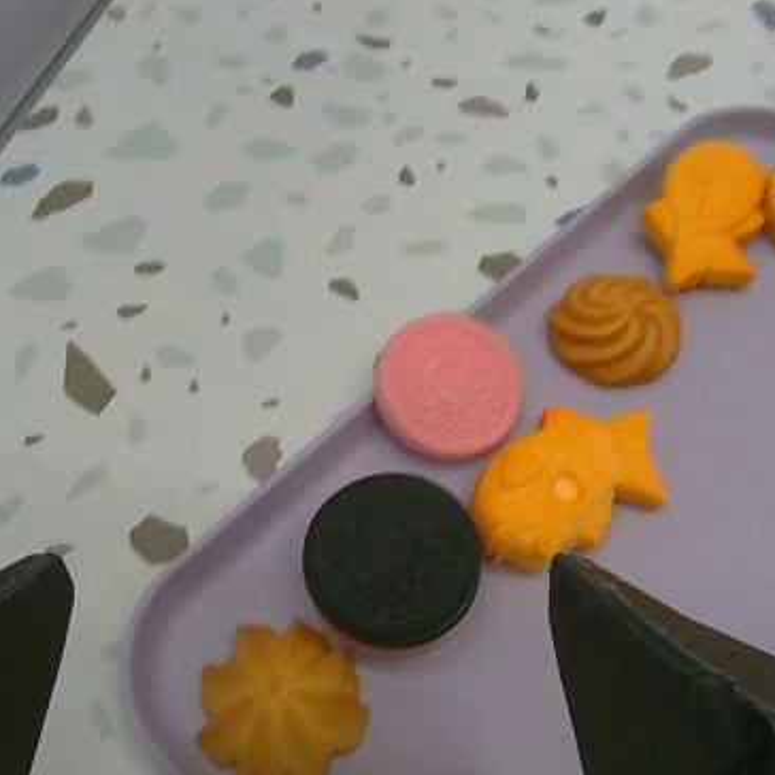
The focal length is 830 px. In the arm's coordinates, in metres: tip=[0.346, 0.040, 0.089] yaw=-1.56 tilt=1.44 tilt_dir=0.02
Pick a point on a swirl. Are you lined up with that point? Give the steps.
Swirl: at (616, 328)
Where the gripper would land if lowered straight down: (338, 696)
Offset right in the image ≈ 0.083 m
Offset up in the image ≈ 0.105 m
Image right, in the arm's axes = (cos(yaw), sin(yaw)) = (cos(-1.56), sin(-1.56)) = (0.011, -1.000)
Image up, in the arm's axes = (-sin(yaw), cos(yaw)) = (1.000, 0.011)
Move = offset right × image right + offset up × image up = 0.083 × (0.011, -1.000) + 0.105 × (1.000, 0.011) = (0.106, -0.082) m
New position = tip + move = (0.346, 0.040) + (0.106, -0.082) = (0.452, -0.042) m
Distance to move = √(0.106² + (-0.082)²) = 0.134 m
Lined up (within 0.02 m)? 0.134 ≥ 0.02, so no
